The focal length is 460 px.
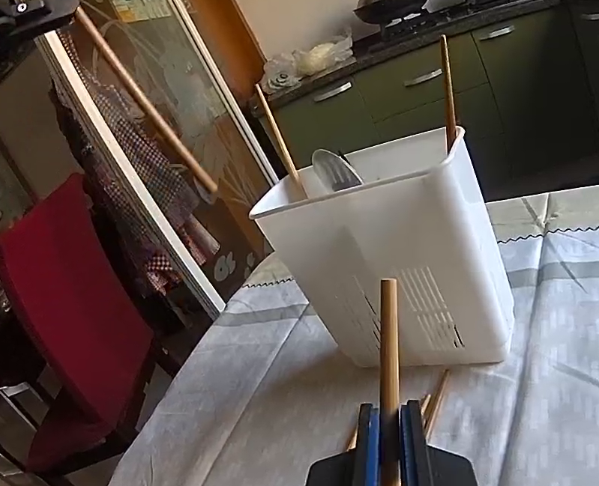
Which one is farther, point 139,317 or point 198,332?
point 198,332

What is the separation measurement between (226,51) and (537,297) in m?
1.850

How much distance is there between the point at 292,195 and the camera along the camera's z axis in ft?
1.135

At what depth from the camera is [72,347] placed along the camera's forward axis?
104.4 centimetres

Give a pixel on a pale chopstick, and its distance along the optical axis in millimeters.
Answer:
[390, 340], 139 millimeters

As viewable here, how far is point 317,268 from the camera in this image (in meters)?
0.312

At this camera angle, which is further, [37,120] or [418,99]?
[37,120]

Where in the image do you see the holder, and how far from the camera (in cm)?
(401, 257), 27.4 cm

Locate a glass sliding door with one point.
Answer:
(137, 63)

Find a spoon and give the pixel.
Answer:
(336, 168)

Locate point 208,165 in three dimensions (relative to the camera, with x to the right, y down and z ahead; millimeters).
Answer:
(-278, -239, 1377)

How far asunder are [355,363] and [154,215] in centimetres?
75.6

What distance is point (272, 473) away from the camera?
1.049 feet

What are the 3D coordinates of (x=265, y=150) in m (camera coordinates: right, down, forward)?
(-0.141, -0.365, 1.797)

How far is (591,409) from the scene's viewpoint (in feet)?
0.734

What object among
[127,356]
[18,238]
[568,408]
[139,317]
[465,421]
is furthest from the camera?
[139,317]

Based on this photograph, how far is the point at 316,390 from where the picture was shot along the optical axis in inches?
14.74

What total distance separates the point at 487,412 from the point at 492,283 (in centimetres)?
8.6

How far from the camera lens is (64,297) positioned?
106.0 centimetres

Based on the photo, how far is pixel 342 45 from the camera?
185.8 centimetres

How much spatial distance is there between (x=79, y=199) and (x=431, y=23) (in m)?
1.415

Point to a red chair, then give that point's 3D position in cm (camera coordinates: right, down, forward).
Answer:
(70, 295), at (-59.8, 11.3, 108.6)
